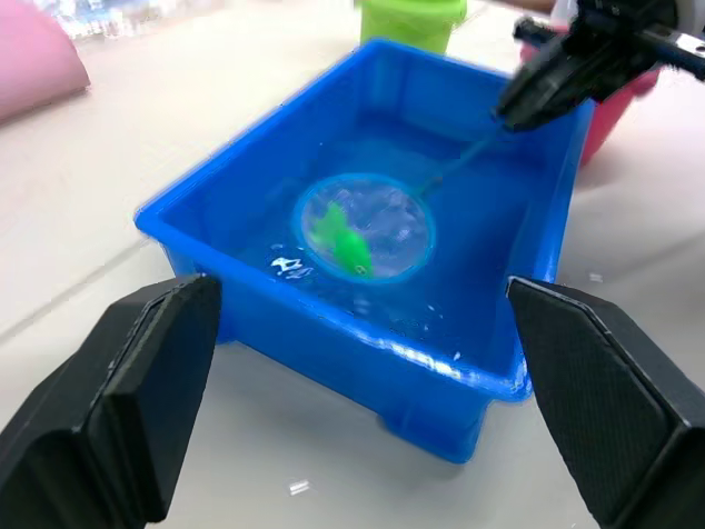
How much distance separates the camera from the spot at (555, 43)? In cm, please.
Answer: 23 cm
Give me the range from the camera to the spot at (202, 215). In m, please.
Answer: 0.24 m
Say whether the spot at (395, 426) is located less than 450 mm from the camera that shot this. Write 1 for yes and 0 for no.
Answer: 1
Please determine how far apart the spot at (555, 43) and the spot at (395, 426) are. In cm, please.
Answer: 22 cm
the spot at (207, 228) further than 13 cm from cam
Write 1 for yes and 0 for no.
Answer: 1
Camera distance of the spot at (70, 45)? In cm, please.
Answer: 41 cm
